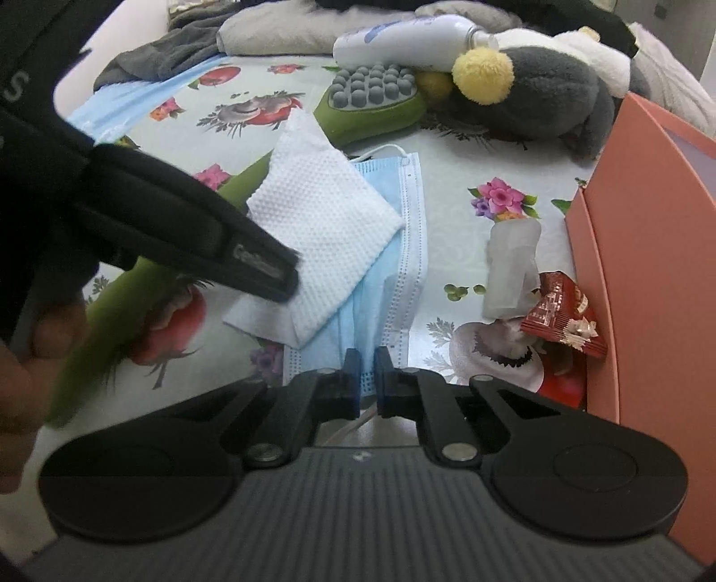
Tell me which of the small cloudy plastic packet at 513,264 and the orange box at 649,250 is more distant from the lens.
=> the small cloudy plastic packet
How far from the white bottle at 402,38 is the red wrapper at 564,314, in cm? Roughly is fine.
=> approximately 28 cm
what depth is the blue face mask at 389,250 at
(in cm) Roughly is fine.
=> approximately 19 cm
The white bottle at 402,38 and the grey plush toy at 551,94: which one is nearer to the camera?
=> the grey plush toy
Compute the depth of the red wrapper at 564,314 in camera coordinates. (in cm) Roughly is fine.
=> approximately 15 cm
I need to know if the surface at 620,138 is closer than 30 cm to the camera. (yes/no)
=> yes
